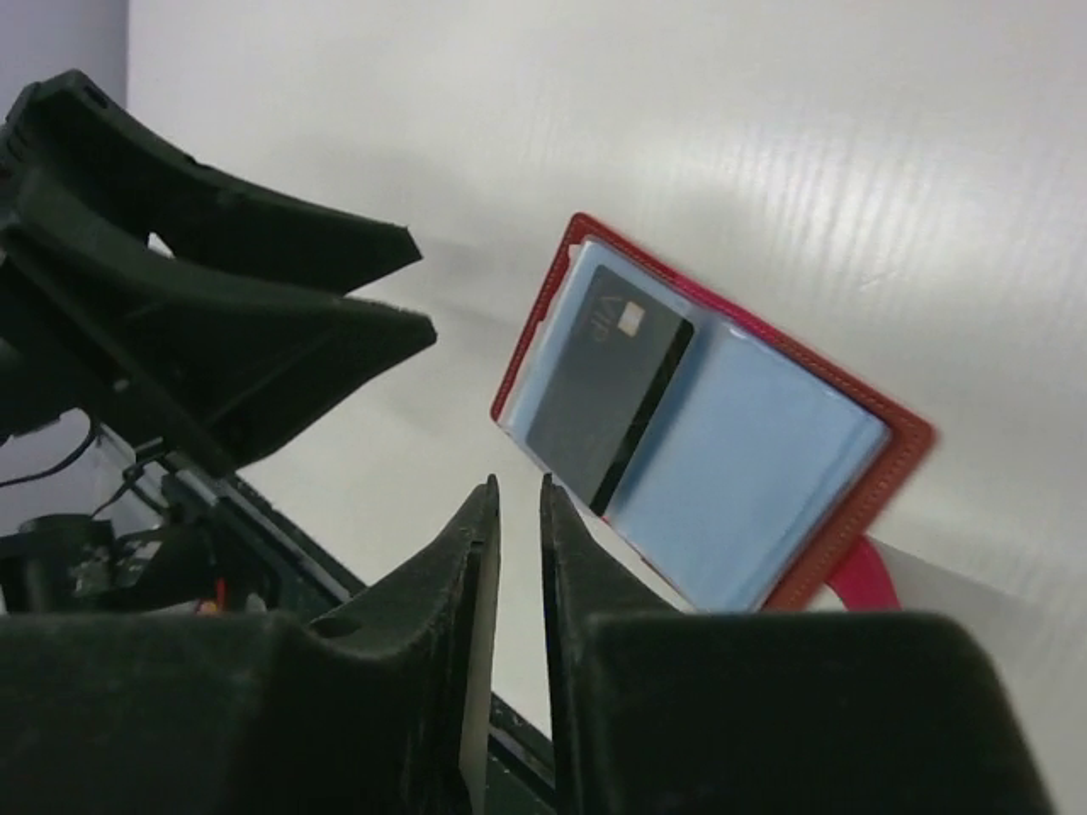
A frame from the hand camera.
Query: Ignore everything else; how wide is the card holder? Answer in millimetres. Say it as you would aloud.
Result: ninety-eight millimetres
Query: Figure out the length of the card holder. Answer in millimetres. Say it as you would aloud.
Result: one hundred fifty-nine millimetres
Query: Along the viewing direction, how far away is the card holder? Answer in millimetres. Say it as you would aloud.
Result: two hundred thirty-three millimetres
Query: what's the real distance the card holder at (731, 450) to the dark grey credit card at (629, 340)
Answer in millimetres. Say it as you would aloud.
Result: fifty-six millimetres
